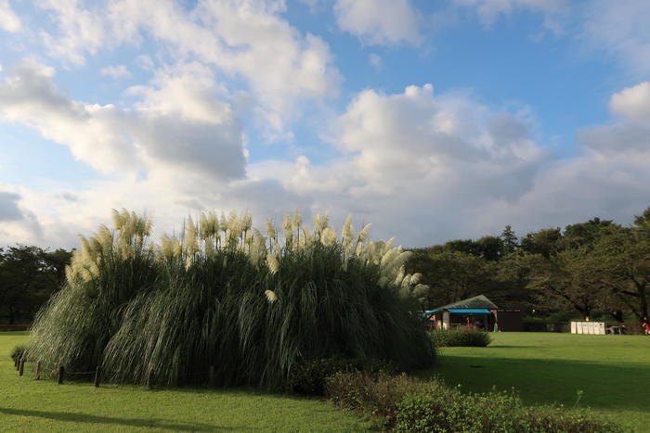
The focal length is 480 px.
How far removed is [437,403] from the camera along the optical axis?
4.61 meters

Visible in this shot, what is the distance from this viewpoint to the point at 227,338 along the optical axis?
6867 mm

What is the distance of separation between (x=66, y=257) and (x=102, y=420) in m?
41.6

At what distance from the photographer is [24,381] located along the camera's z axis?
7.46 metres

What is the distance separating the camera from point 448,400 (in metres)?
4.77

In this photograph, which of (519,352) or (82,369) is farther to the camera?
(519,352)

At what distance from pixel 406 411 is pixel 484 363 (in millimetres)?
6441

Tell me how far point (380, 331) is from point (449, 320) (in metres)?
32.3

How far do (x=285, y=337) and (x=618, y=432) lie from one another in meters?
4.09

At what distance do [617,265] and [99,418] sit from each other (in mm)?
34819

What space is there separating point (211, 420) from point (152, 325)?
2.29 metres

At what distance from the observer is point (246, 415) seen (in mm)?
5246

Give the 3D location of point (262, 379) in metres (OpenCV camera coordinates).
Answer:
(-0.87, 2.26, 6.62)

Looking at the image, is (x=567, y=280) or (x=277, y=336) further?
(x=567, y=280)

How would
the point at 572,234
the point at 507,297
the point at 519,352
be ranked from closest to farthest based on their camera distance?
the point at 519,352 < the point at 507,297 < the point at 572,234

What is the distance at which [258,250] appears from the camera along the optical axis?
760 centimetres

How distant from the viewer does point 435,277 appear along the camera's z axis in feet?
151

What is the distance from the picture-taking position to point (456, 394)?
5031 millimetres

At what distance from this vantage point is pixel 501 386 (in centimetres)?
762

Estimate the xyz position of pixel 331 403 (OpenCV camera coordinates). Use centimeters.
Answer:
(7, 232, 591)

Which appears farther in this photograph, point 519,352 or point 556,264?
point 556,264

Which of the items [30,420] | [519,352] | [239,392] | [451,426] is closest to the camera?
[451,426]

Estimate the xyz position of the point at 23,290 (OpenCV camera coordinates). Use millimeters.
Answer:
(-24249, 5978, 38500)
